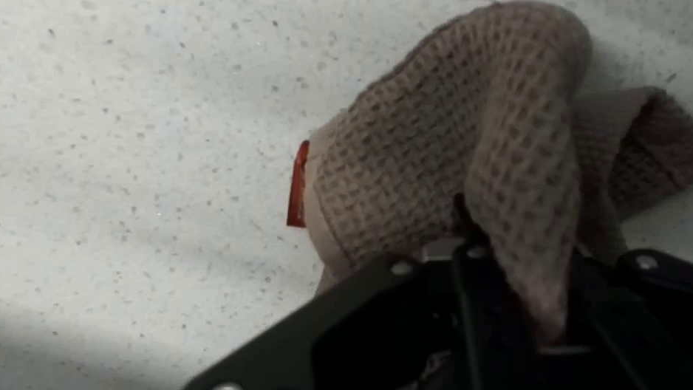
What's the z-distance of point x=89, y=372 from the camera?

31 centimeters.

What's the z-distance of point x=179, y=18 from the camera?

18 centimeters.

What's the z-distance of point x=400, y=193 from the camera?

15 centimeters.

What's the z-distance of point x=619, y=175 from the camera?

18 centimeters.

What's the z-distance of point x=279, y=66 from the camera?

19 centimeters.

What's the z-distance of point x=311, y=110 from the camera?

19 centimeters.

